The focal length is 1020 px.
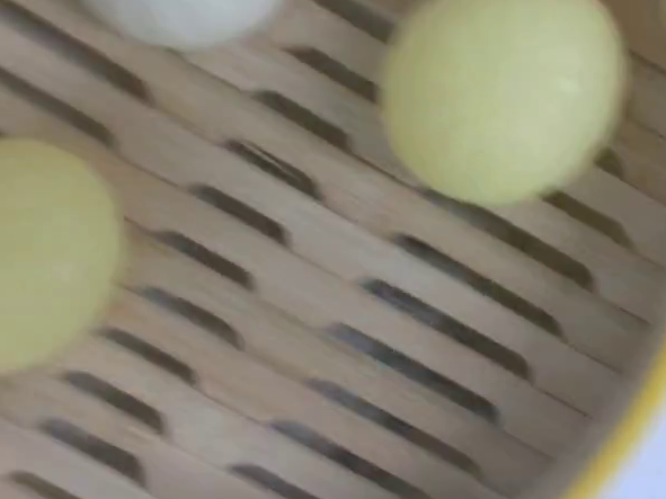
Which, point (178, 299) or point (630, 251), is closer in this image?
point (630, 251)

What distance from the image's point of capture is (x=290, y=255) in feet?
0.82

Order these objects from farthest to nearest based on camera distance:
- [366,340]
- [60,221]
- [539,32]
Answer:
1. [366,340]
2. [60,221]
3. [539,32]

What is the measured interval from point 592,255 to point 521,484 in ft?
0.19

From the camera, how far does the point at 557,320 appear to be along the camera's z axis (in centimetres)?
24.0

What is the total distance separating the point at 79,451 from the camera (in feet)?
0.86

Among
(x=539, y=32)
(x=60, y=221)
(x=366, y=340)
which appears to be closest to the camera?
(x=539, y=32)

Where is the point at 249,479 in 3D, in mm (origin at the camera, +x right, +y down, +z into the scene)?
(-20, 56, 256)

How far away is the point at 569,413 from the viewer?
0.24 meters

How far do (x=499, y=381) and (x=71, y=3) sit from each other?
0.444ft

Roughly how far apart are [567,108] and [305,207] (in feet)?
0.23

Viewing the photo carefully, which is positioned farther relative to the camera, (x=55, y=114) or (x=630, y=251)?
(x=55, y=114)

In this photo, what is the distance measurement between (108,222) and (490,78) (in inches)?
3.78

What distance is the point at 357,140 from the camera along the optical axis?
0.24m

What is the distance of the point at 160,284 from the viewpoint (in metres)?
0.26

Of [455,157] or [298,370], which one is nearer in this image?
[455,157]

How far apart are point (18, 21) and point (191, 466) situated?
0.11m

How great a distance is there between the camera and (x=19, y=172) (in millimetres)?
228

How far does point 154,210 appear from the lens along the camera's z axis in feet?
0.84

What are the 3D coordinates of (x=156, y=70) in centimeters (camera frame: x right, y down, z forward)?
(-4.1, -4.3, 25.2)

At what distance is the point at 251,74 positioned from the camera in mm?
248

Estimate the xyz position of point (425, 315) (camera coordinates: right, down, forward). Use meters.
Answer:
(0.022, 0.016, 0.247)

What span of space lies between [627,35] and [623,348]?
0.07m
